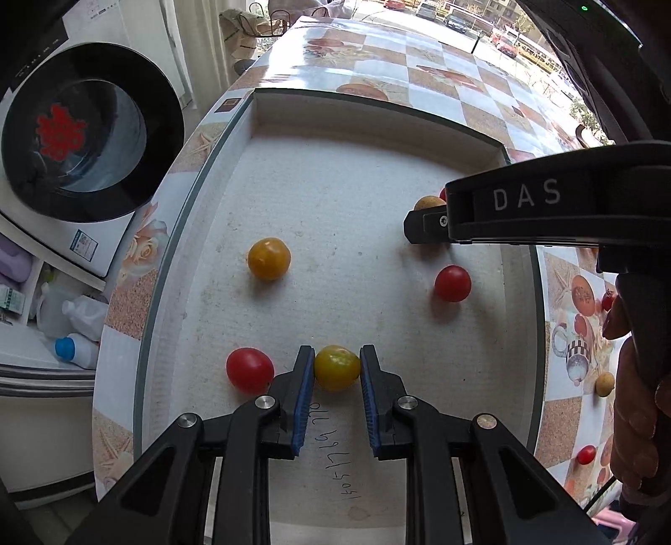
Q: How much distance separates the camera from the small round yellow cherry tomato at (336, 367), in centimeters? Reply in plain English.
A: It's roughly 11.1 centimeters from the lens.
Q: How much distance separates the camera from pixel (225, 138), in centimeters? Reply in plain English.
A: It's roughly 13.7 centimeters from the lens.
Q: How much distance separates the camera from pixel (534, 277), in centimeters? Reply in plain English.
A: It's roughly 12.9 centimeters from the lens.
Q: How much distance separates the camera from pixel (389, 461), in centimeters? Reply in plain English.
A: It's roughly 11.7 centimeters from the lens.
Q: How much distance separates the camera from pixel (227, 81), in centimeters? Reply in plain English.
A: It's roughly 71.0 centimeters from the lens.
